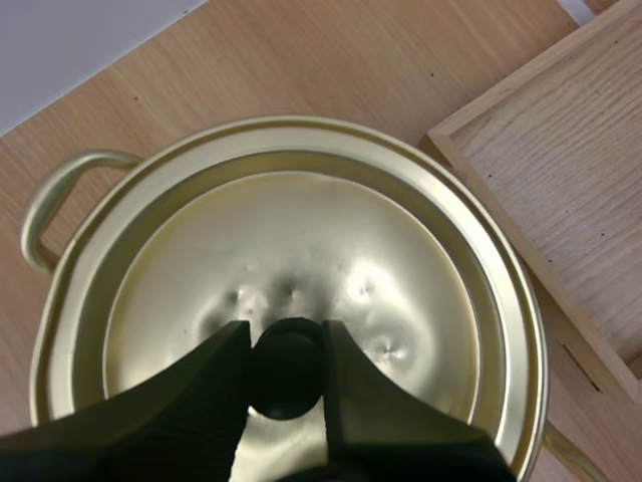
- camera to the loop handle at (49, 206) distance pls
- I'd estimate 12.9 cm.
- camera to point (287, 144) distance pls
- I'd estimate 13.9 cm.
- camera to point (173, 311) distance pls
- I'd estimate 14.3 cm.
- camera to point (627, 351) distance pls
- I'd estimate 19.5 cm.
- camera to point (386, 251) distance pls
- I'd estimate 14.1 cm.
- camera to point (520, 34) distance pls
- I'd estimate 22.7 cm.
